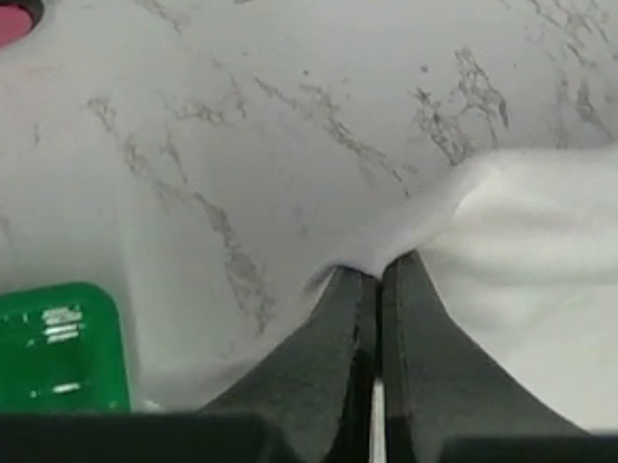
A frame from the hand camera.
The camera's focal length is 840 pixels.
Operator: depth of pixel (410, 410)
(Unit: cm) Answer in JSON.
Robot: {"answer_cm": 8.0}
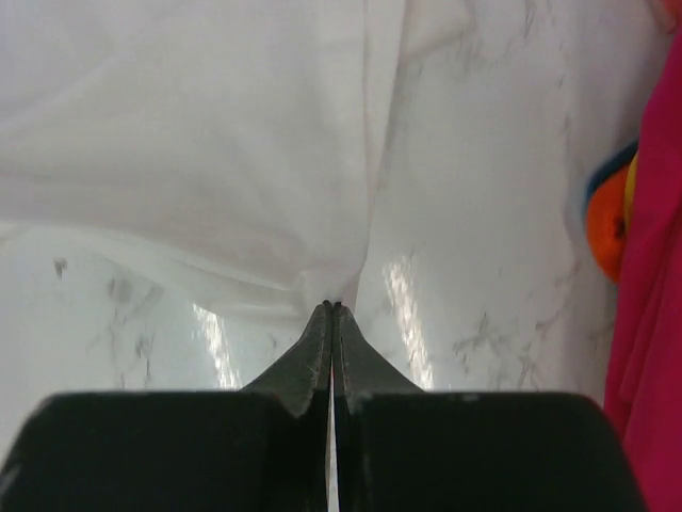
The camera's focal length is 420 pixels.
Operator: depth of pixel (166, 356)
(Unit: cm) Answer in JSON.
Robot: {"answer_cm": 20.9}
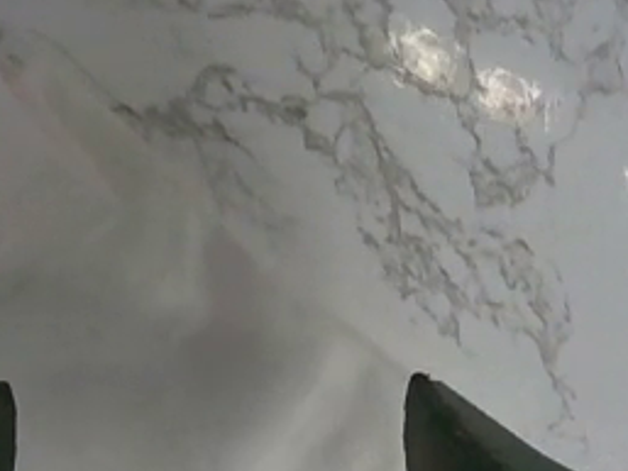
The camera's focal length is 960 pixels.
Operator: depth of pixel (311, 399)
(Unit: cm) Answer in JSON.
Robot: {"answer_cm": 18.0}
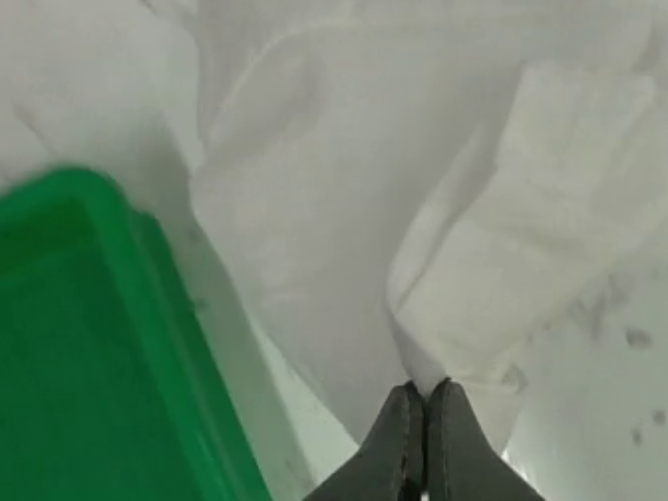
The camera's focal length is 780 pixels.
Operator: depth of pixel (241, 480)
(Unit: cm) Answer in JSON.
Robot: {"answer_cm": 31.8}
